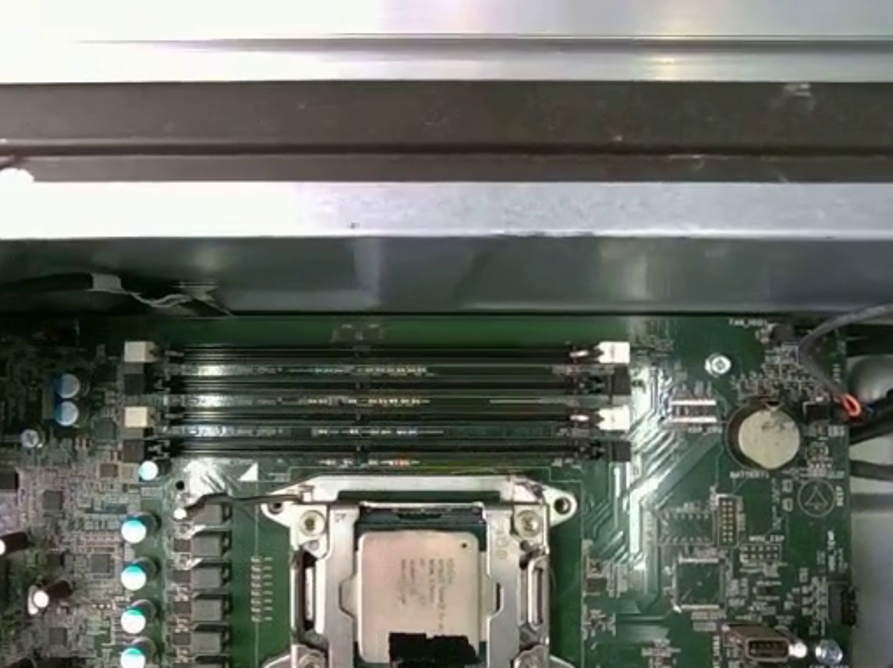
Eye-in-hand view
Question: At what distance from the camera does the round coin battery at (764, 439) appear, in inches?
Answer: 8.8

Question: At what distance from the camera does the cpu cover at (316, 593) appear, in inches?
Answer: 8.7

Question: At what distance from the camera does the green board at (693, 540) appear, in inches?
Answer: 9.0

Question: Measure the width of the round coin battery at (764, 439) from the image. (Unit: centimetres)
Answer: 2.3

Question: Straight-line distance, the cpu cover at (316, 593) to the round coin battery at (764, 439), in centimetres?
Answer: 15.3

